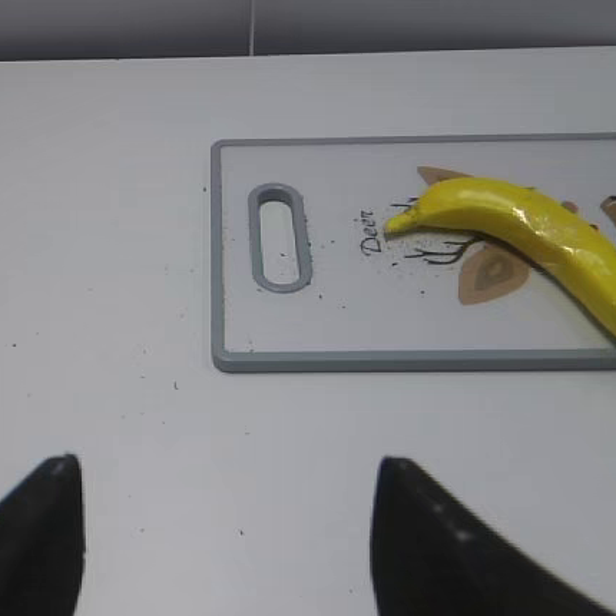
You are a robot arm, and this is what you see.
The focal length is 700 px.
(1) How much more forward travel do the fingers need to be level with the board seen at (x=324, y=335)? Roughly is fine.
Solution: 12 inches
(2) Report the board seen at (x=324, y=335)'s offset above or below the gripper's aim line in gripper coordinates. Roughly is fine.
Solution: 3 inches down
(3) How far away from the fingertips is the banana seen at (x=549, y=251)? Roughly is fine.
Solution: 16 inches
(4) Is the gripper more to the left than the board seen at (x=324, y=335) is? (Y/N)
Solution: Y
